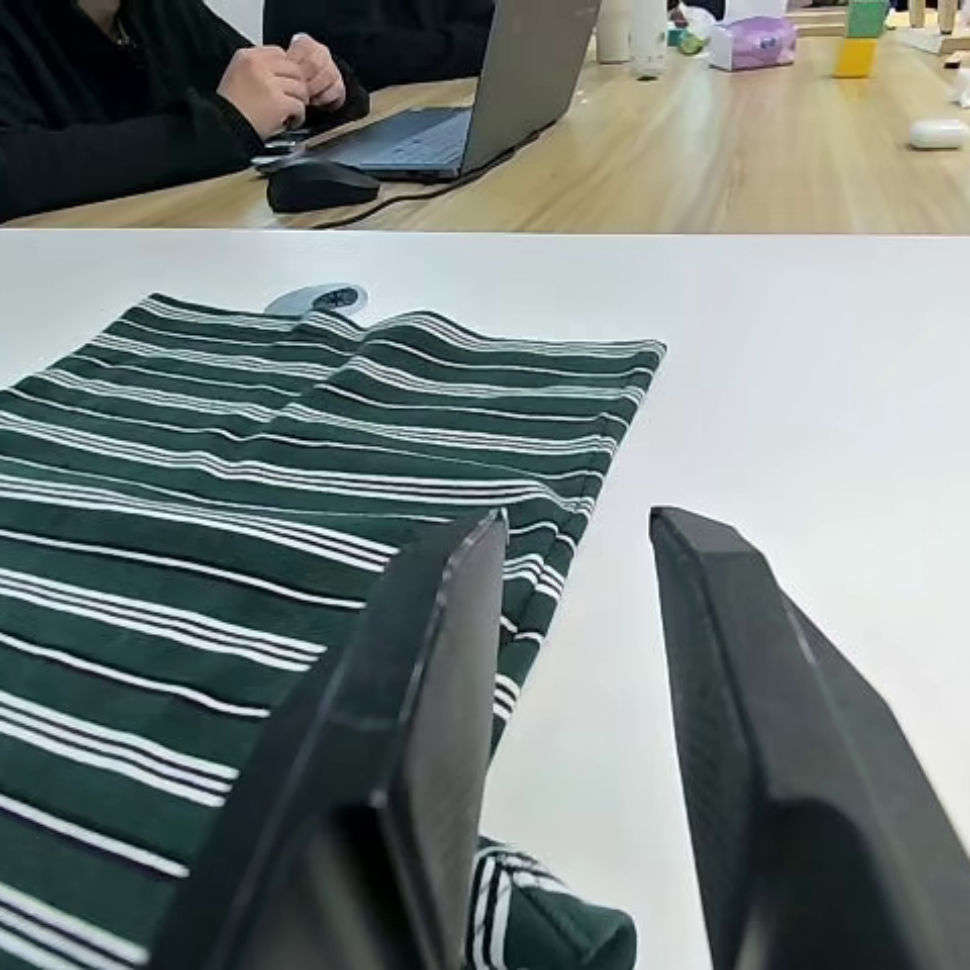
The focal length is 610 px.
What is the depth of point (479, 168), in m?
0.593
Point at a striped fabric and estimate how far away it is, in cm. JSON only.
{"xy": [164, 520], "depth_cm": 22.2}
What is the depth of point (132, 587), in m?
0.199
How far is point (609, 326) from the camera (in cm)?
32.1
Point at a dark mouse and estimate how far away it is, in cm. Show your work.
Location: (308, 182)
Opposite edges: (269, 184), (378, 184)
Size in the image = 378 - 269 = 109 px
Real size ≈ 10.0 cm
Distance = focal length × real size / size in the image = 610 × 10.0 / 109 = 56.0 cm
